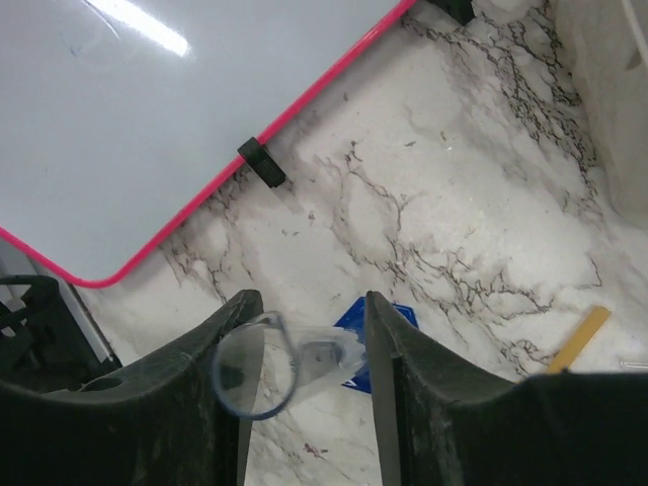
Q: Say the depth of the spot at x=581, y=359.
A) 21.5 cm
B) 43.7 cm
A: A
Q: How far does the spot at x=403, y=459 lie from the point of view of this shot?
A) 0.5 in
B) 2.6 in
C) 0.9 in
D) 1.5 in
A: B
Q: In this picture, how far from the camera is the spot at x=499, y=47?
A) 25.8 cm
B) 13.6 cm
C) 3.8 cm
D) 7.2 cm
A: A
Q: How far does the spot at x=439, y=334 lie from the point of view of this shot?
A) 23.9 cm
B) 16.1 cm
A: A
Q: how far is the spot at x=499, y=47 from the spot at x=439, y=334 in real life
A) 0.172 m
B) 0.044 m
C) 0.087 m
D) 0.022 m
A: A
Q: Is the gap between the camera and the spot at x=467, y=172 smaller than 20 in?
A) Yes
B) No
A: A
